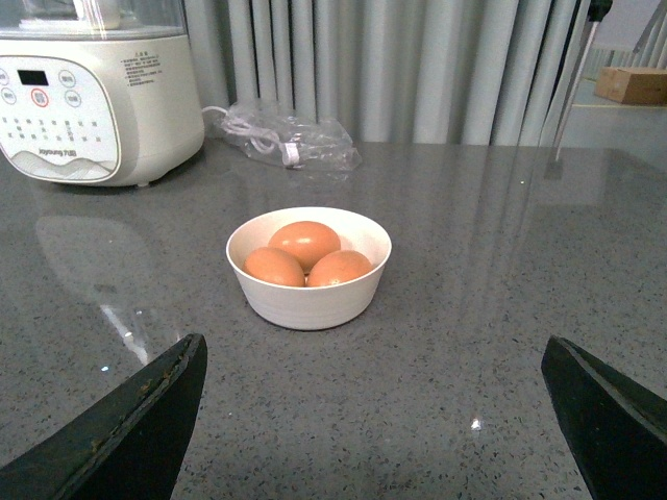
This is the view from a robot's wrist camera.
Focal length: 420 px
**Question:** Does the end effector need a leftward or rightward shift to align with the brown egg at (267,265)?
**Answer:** Left.

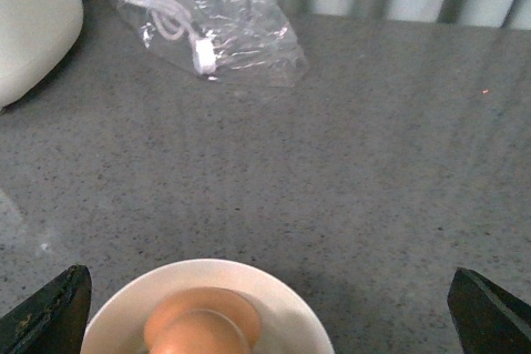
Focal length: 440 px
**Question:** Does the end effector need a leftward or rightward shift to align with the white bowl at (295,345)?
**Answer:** Right.

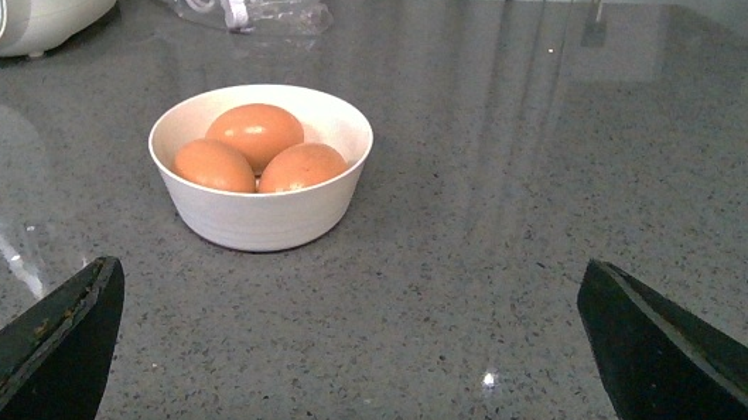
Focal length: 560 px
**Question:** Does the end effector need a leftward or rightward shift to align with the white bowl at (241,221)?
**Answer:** Left.

